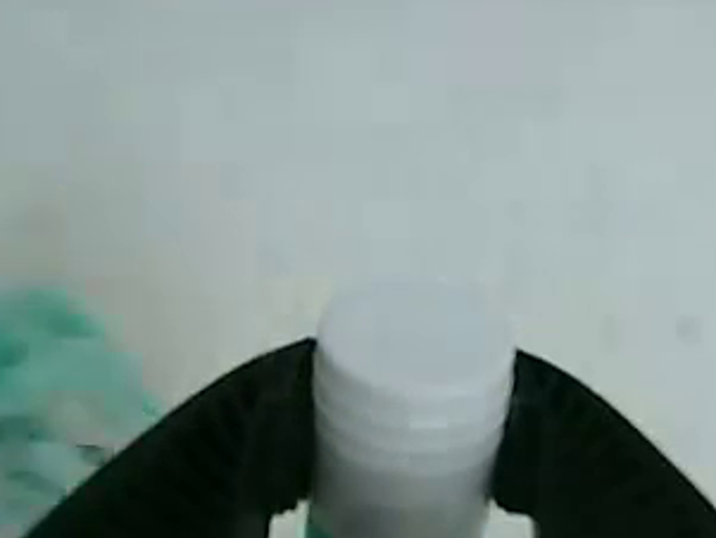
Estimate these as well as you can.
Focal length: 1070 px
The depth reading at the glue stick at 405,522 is one hundred twenty-nine millimetres.
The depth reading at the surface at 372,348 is one hundred twenty-six millimetres.
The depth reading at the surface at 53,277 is four hundred twenty-nine millimetres.
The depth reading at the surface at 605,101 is four hundred nineteen millimetres.
